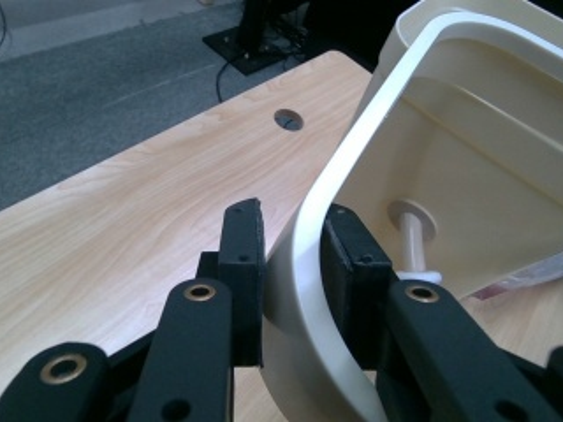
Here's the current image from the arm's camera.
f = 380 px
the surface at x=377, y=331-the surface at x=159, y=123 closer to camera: surface at x=377, y=331
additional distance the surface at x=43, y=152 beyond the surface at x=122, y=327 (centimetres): 81.7
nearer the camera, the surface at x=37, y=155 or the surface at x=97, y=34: surface at x=37, y=155
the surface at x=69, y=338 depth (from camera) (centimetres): 34.4
